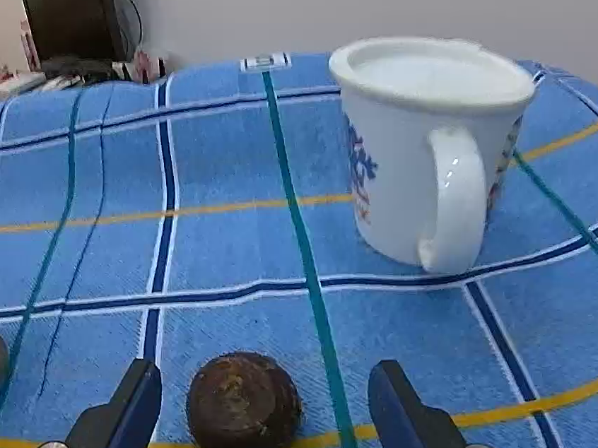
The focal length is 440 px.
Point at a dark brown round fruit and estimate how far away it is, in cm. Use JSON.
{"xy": [243, 402], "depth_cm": 13.8}
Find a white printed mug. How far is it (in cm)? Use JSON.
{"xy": [432, 112], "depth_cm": 15.2}
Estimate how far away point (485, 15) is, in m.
0.829
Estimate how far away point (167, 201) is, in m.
0.279
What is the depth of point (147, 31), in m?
1.542
